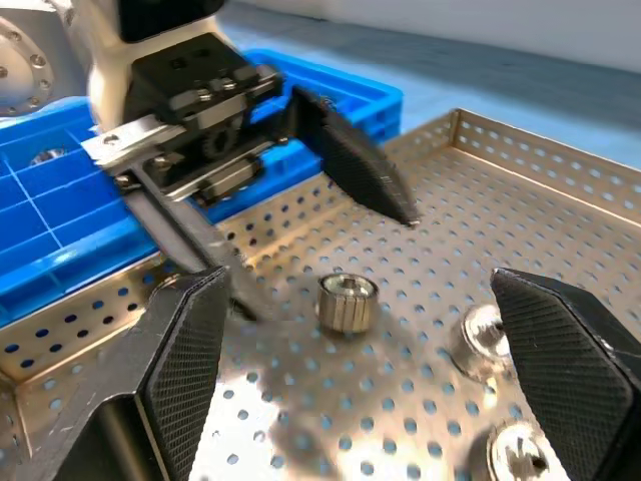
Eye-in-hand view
**Question:** Estimate the metal roller at (348, 296)'s real width, not how big it looks in the image. (in mm)
**Answer:** 32 mm

